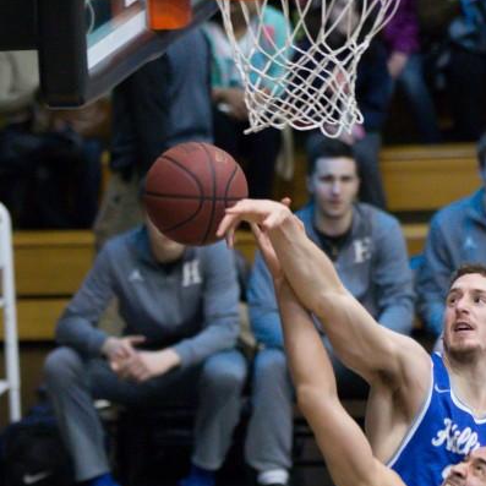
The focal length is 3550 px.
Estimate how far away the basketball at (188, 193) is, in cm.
829.5
